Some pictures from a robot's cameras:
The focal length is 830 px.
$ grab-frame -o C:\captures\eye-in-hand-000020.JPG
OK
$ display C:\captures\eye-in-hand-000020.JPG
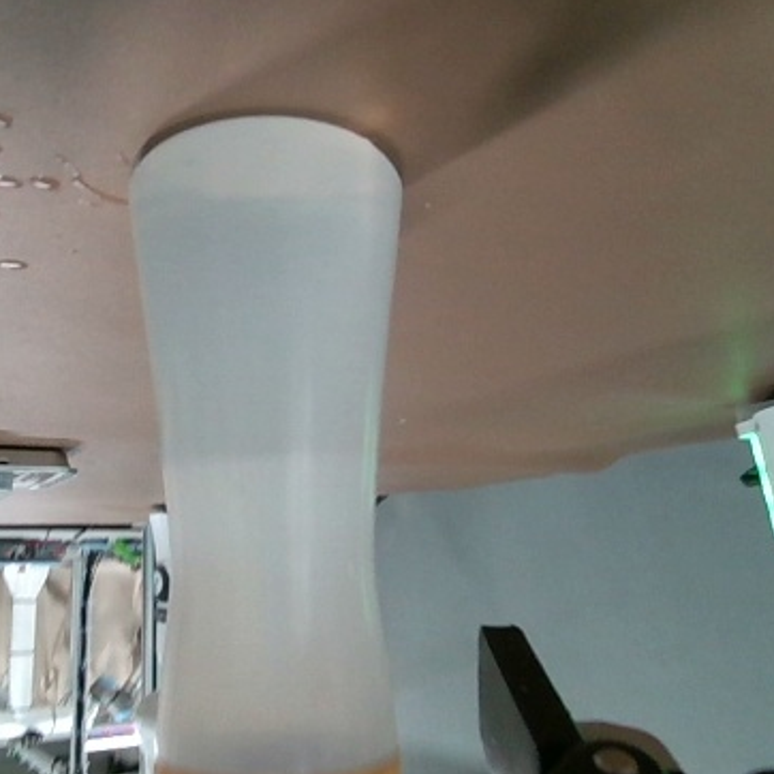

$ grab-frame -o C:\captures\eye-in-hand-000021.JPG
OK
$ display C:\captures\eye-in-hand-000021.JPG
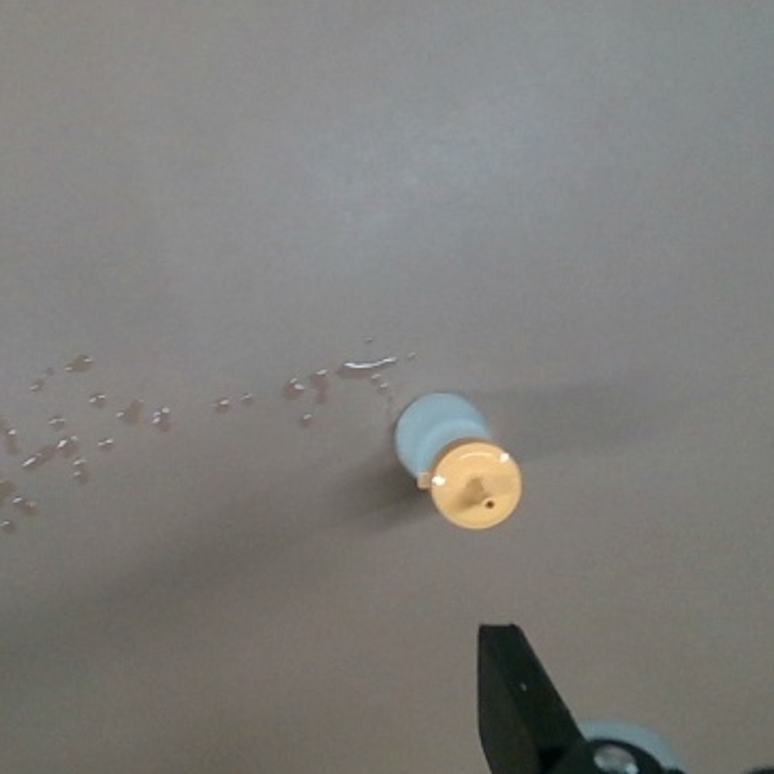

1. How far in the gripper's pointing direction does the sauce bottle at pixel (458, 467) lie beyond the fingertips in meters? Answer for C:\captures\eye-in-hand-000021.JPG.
0.324 meters.
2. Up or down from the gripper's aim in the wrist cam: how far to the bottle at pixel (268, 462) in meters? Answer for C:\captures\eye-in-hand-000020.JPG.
Looks like 0.032 meters up.
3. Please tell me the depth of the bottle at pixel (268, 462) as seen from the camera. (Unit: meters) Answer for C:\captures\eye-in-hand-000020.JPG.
Close to 0.175 meters.
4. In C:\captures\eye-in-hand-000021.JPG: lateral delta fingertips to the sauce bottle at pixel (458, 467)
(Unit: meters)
Should be 0.113 meters to the right.
